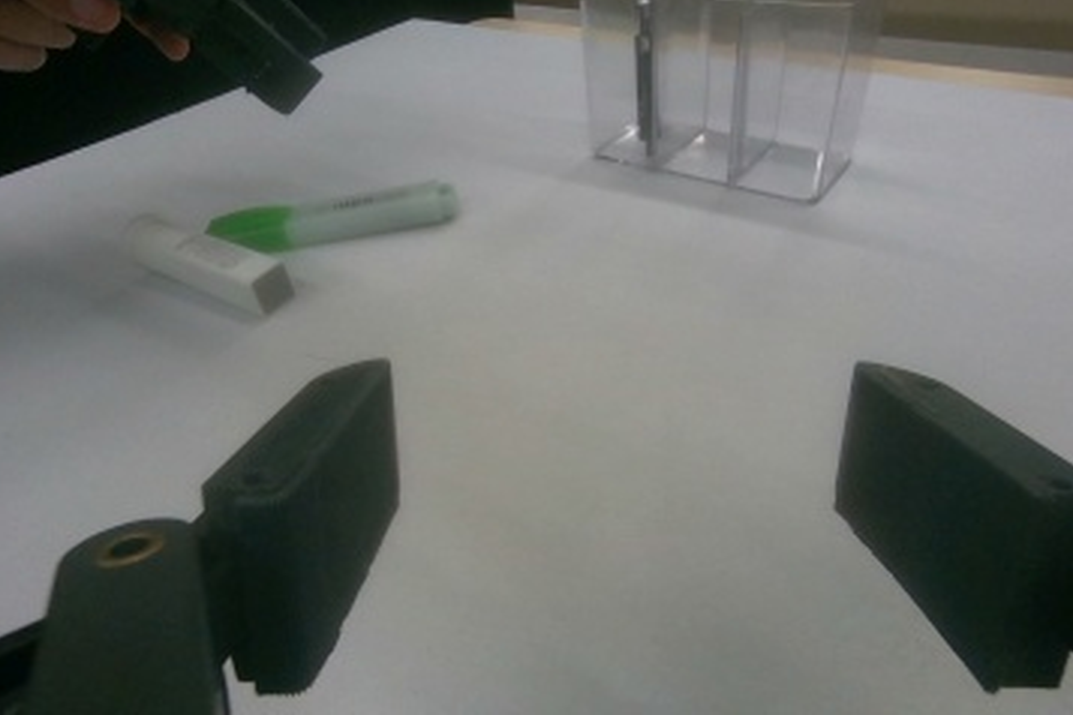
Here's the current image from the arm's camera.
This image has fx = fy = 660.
the eraser seen at (223,271) or the highlighter seen at (419,205) in front	The eraser.
the eraser seen at (223,271) width	2.4 cm.
